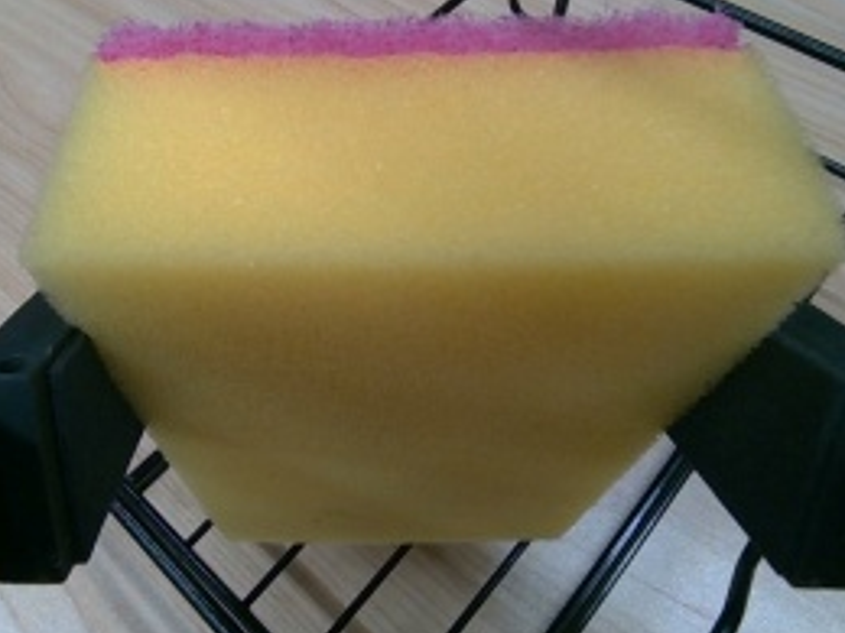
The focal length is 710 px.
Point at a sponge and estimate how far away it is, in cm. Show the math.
Position in the image: (417, 241)
Edge pixels: (41, 287), (827, 272)
Size in the image = √((827 - 41)² + (287 - 272)²) = 786 px
Actual size ≈ 6.2 cm
Distance from the camera = focal length × actual size / size in the image = 710 × 6.2 / 786 = 5.6 cm
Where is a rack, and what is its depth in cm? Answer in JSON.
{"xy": [173, 540], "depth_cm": 14.7}
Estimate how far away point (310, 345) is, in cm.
6.4
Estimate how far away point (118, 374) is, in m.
0.075
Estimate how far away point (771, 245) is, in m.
0.051
